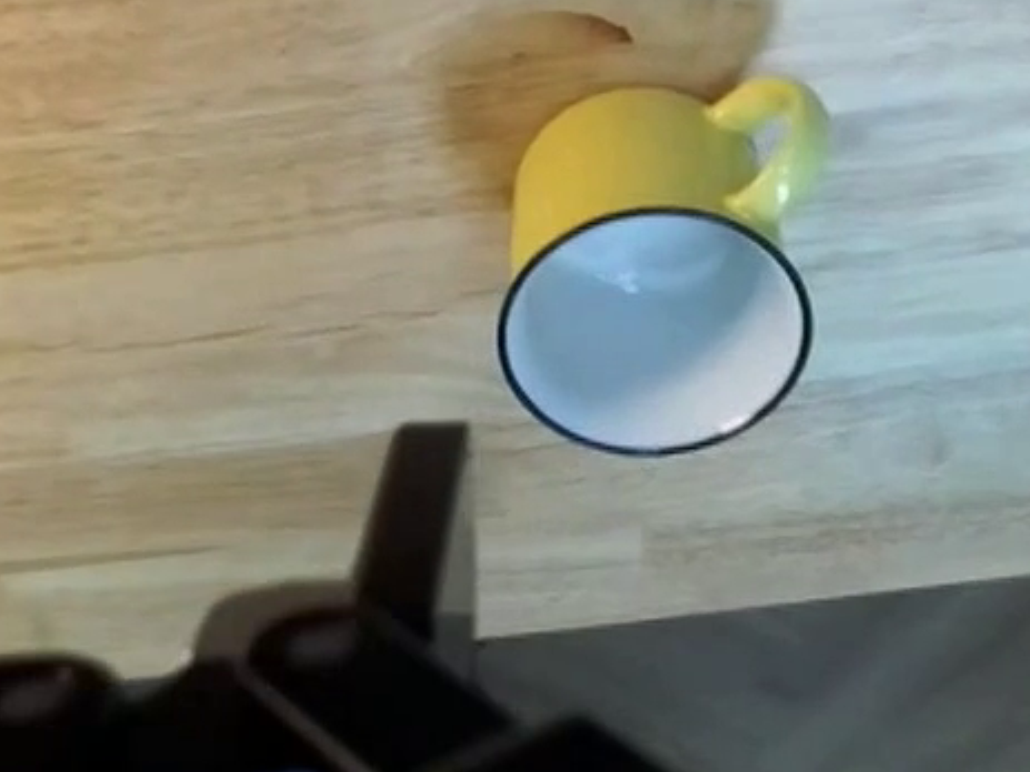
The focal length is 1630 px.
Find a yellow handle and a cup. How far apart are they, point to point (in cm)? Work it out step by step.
Yellow handle: at (768, 99), depth ≈ 51.1 cm
Cup: at (659, 305), depth ≈ 56.2 cm
Offset across the image ≈ 7.3 cm
Depth offset = 56.2 - 51.1 = 5.1 cm
Distance = sqrt(offset across the image^2 + depth offset^2) = sqrt(7.3^2 + 5.1^2) = 8.9 cm
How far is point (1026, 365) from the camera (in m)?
0.625
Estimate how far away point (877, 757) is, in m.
2.025
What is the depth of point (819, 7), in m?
0.531
